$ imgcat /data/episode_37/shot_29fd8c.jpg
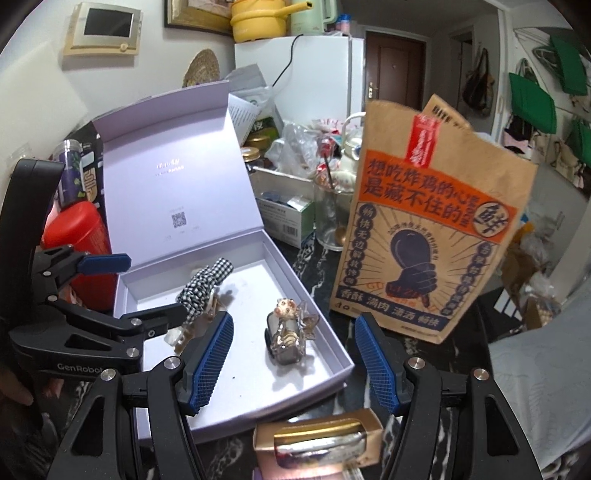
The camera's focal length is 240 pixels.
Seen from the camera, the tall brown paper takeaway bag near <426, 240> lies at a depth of 184 mm.
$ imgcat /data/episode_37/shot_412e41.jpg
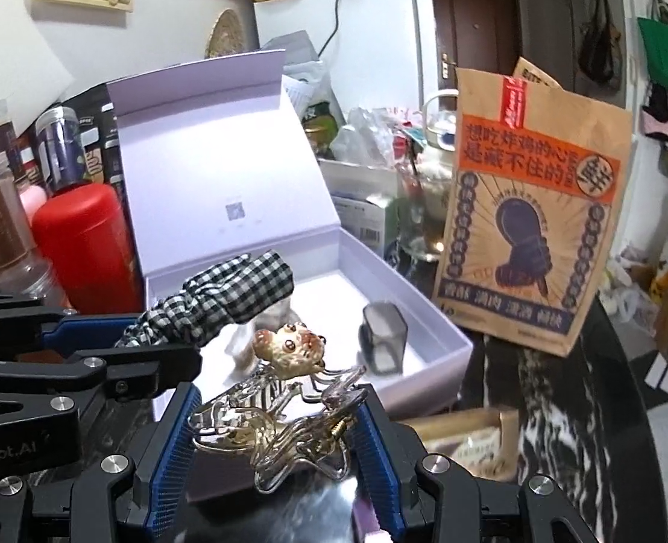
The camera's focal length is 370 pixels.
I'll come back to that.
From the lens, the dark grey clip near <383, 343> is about 284 mm away.
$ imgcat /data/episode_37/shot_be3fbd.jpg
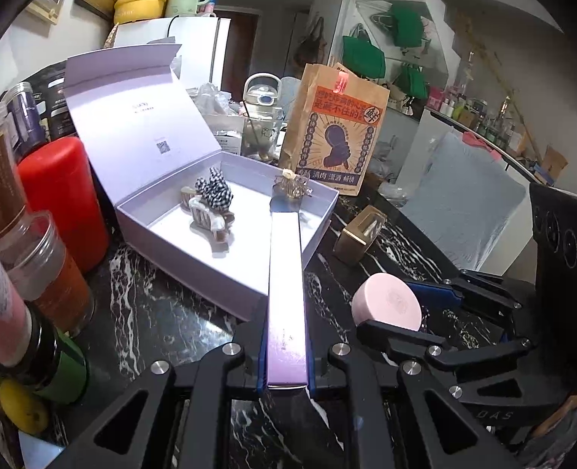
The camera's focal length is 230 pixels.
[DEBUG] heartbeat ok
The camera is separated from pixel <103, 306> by 187 mm.
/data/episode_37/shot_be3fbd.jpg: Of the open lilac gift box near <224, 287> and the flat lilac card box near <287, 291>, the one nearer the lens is the flat lilac card box.
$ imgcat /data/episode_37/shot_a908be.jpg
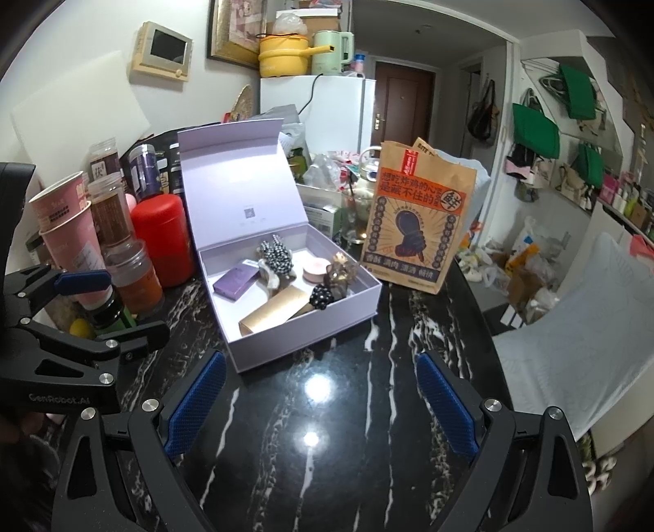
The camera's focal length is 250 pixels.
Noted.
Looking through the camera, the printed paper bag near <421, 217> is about 365 mm away.
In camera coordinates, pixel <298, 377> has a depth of 292 mm.
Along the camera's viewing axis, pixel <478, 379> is 284 mm out.
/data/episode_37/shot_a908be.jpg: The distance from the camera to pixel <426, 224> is 368 mm.
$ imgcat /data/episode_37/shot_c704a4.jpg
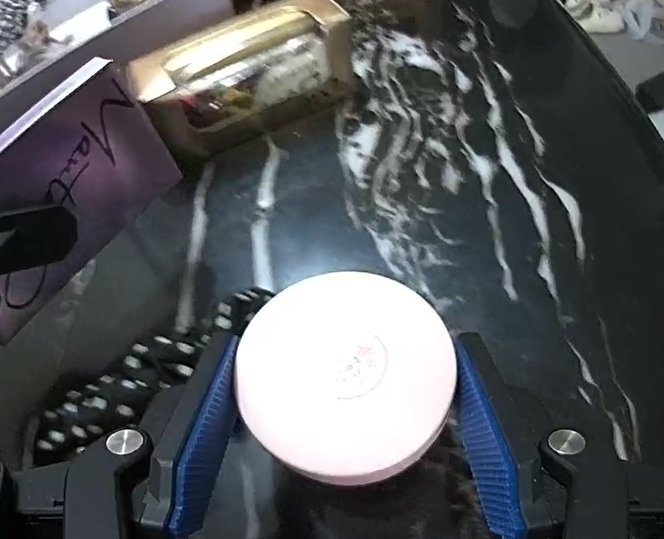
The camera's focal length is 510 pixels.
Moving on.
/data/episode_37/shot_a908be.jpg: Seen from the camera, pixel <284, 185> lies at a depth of 485 mm.
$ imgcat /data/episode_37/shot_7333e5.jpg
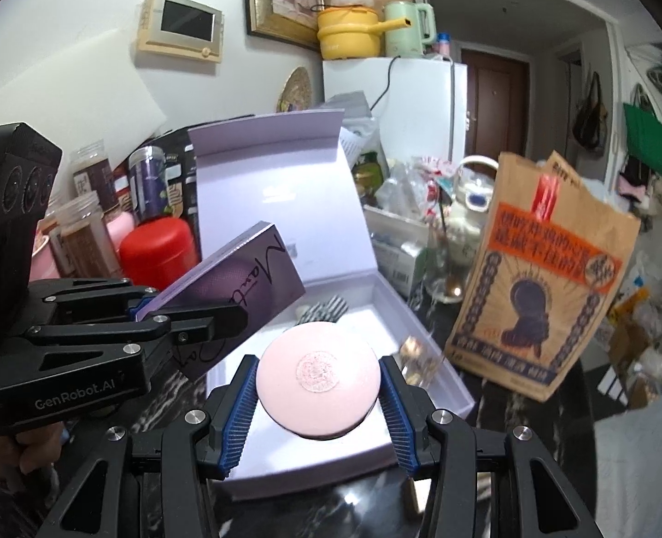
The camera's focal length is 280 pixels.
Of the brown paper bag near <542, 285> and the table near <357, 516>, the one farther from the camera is the brown paper bag.
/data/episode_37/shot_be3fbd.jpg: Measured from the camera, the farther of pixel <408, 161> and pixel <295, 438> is pixel <408, 161>.
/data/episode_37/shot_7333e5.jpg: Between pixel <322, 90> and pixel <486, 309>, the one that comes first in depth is pixel <486, 309>.
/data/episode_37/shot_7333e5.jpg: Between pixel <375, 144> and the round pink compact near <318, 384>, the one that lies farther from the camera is pixel <375, 144>.
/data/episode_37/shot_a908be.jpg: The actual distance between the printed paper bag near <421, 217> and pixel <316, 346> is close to 251 mm.
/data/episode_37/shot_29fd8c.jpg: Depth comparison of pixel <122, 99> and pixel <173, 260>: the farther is pixel <122, 99>.
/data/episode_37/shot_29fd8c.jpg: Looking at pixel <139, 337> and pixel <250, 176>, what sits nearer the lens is pixel <139, 337>.
